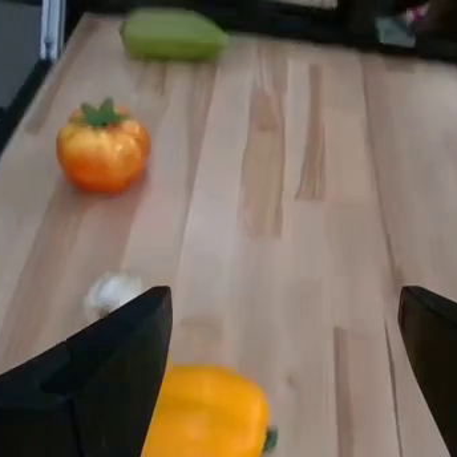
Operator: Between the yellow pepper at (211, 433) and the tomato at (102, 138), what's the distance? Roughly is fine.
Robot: Estimated: 10 in.
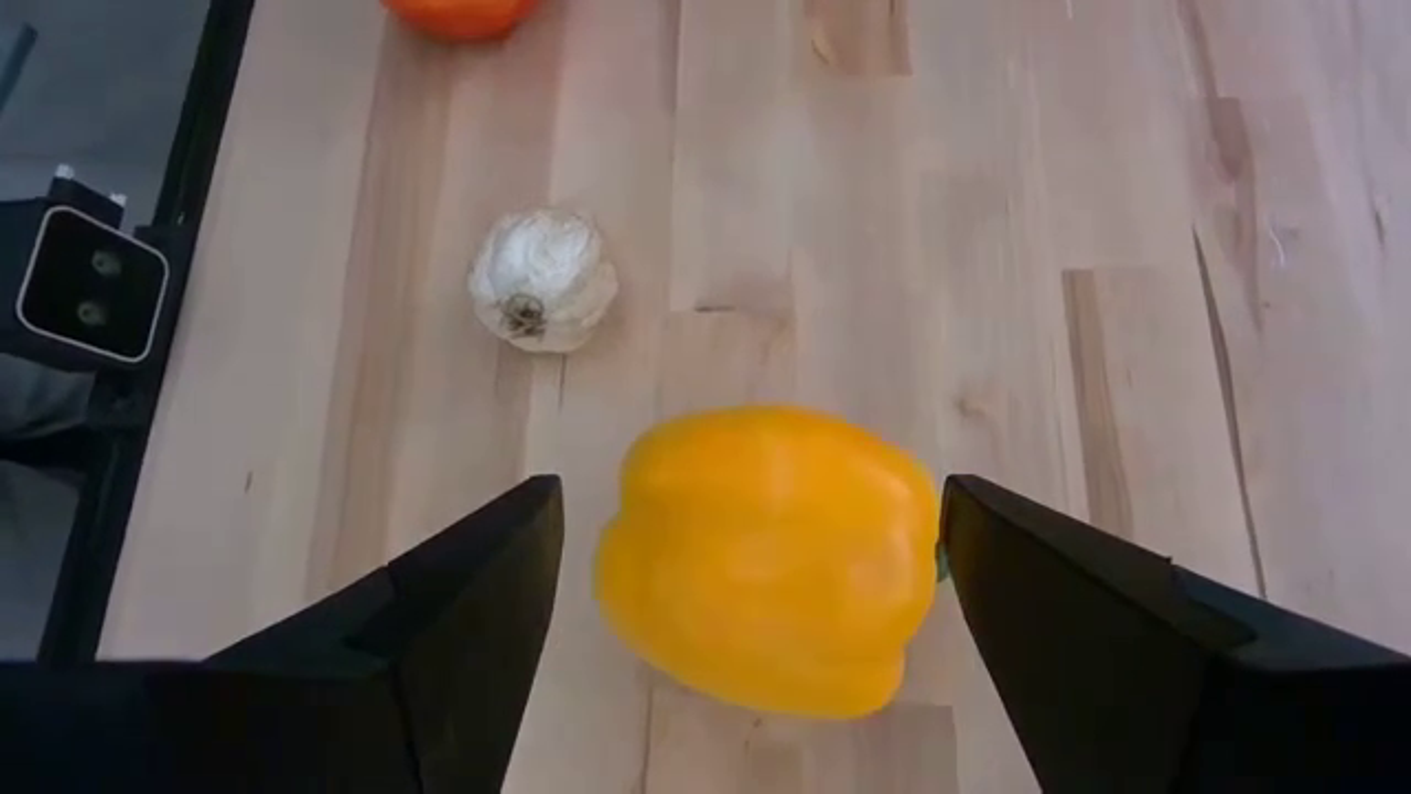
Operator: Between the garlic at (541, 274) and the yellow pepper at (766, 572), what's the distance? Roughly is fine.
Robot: Estimated: 4 in.
